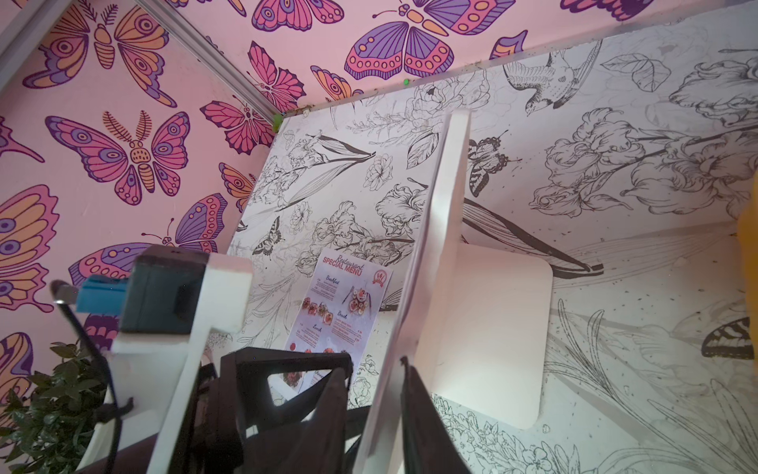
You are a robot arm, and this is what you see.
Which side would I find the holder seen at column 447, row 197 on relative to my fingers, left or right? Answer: right
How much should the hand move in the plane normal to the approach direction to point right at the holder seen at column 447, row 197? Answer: right: 31 mm, then up: 50 mm
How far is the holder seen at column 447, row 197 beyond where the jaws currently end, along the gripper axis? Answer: ~45 mm
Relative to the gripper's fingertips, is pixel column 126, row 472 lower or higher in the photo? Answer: lower
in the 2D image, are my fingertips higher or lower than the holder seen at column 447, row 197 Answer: lower
